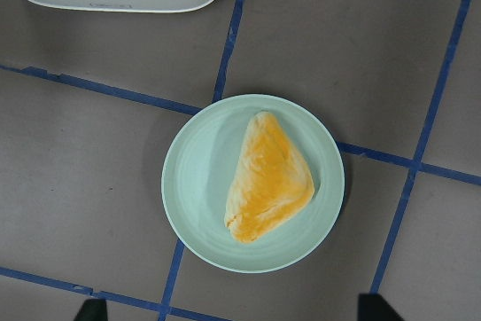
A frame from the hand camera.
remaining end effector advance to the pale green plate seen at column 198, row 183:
30.7 cm
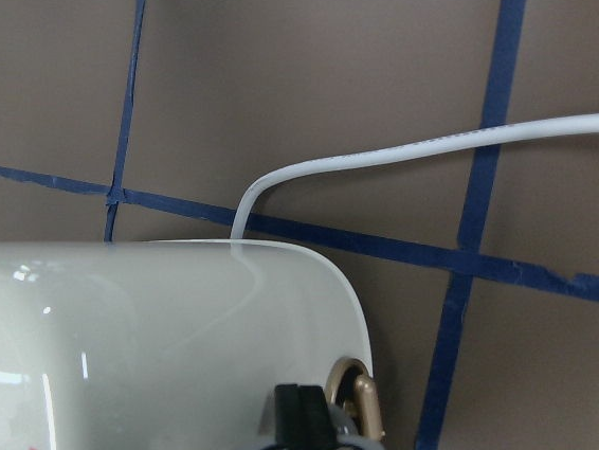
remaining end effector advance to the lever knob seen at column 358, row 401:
3.2 cm
